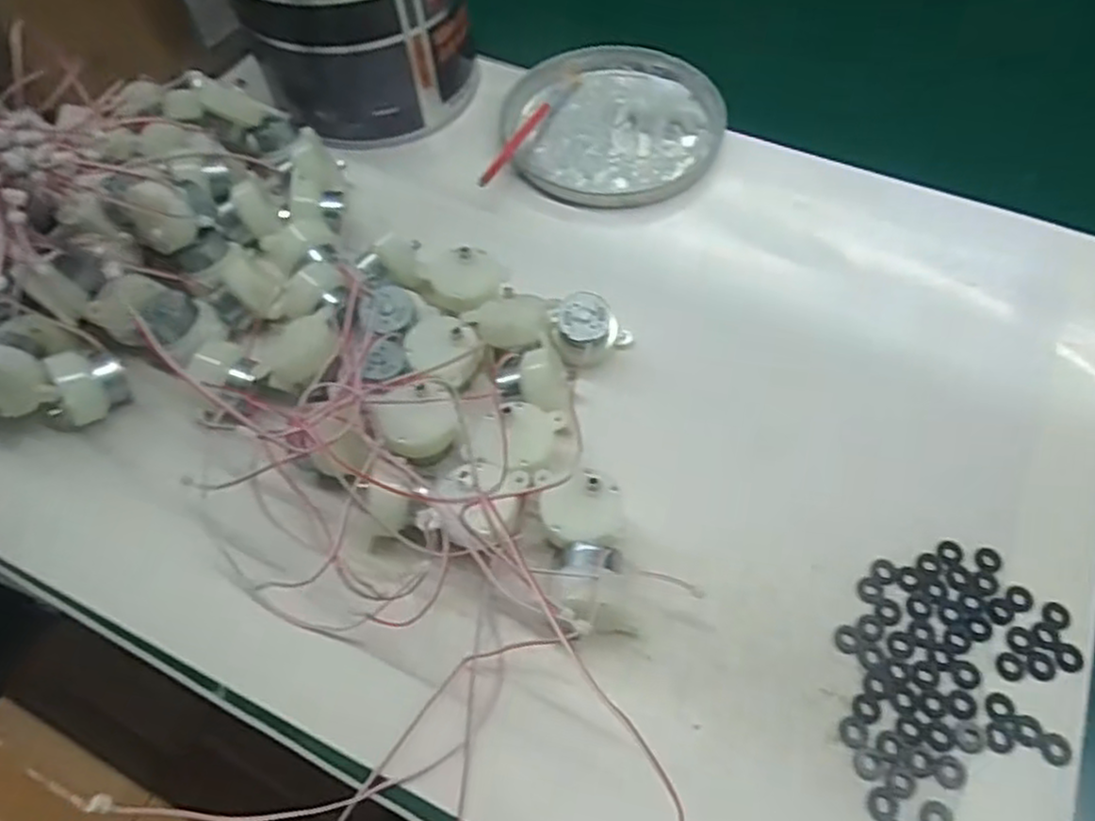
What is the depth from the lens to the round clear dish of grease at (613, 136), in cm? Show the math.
Edge pixels: (498, 126), (727, 126)
True size parallel to the image plane: about 13.9 cm
Size in pixels = 727 - 498 = 229 px
Focal length: about 730 px
Distance from the camera = focal length * true size / size in pixels = 730 * 13.9 / 229 = 44.3 cm
